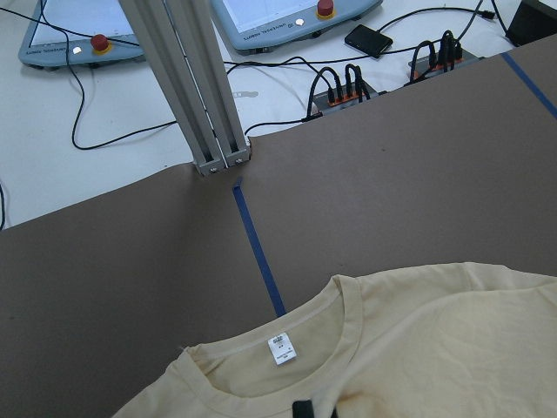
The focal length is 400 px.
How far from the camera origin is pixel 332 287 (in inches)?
16.44

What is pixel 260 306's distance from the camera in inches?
16.40

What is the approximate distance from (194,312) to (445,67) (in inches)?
20.35

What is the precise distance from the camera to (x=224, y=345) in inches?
15.80

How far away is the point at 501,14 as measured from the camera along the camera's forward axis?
2.341 ft

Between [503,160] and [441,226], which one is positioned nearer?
[441,226]

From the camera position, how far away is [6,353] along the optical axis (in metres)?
0.418

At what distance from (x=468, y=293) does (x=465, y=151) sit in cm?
17.5

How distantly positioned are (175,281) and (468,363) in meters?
0.301

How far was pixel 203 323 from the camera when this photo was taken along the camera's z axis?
1.358 ft

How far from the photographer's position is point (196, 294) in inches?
16.88

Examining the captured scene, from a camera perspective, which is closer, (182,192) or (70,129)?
(182,192)

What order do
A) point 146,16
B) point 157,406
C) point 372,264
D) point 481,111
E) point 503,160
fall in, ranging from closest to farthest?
point 146,16 < point 157,406 < point 372,264 < point 503,160 < point 481,111

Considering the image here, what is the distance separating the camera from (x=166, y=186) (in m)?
0.493

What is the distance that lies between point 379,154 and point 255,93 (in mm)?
291

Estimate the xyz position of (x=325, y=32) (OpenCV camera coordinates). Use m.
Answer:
(0.084, -0.322, 0.740)

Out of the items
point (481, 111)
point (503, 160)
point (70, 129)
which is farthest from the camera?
point (70, 129)

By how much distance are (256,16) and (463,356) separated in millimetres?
639

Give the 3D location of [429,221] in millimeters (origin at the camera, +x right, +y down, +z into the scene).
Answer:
(164, 15, 442)

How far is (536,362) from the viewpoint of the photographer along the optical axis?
364 mm

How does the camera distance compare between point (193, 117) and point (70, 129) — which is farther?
point (70, 129)

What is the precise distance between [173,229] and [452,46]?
0.490 m

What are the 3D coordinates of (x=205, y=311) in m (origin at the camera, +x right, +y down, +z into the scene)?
(-0.077, 0.108, 0.419)
